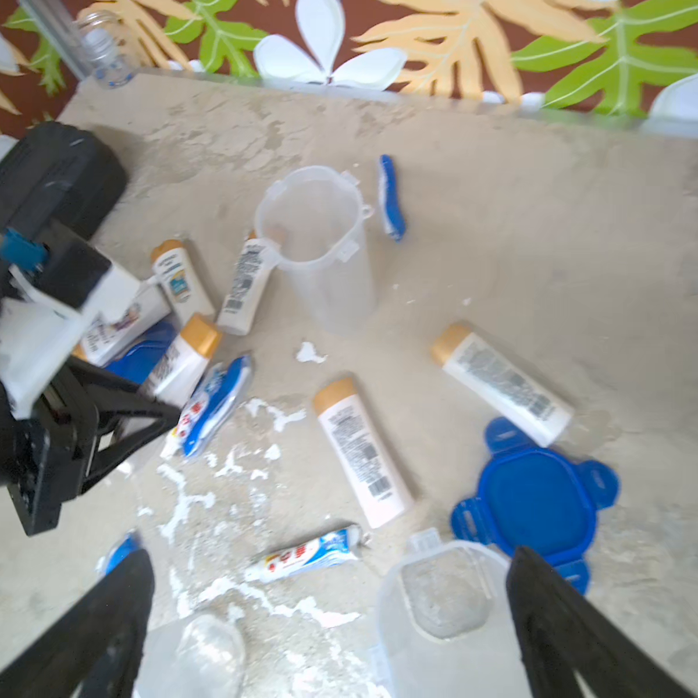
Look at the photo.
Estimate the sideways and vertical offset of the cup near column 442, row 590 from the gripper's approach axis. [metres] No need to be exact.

It's 0.09 m to the right and 0.21 m down in the gripper's frame.

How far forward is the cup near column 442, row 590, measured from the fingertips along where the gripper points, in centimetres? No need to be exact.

14 cm or so.

